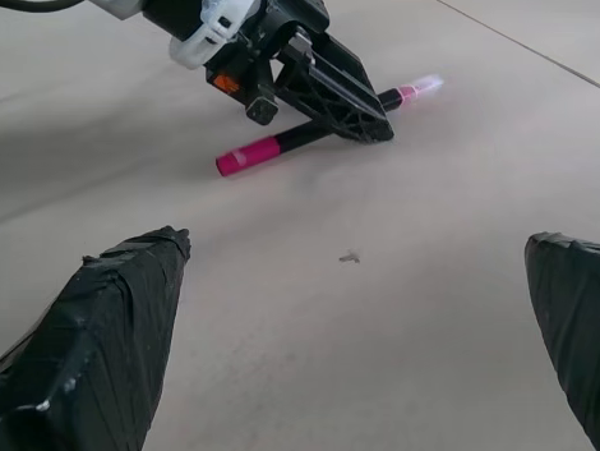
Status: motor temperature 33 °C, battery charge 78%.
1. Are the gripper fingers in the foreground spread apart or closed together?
Spread apart
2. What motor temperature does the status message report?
33 °C
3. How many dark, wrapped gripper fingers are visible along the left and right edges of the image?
Two dark, wrapped gripper fingers are visible.
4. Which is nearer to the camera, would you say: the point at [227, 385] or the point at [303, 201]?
The point at [227, 385]
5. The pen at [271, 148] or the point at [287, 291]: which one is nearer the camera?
The point at [287, 291]
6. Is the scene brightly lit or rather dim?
The scene is rather dim, with soft, muted lighting.
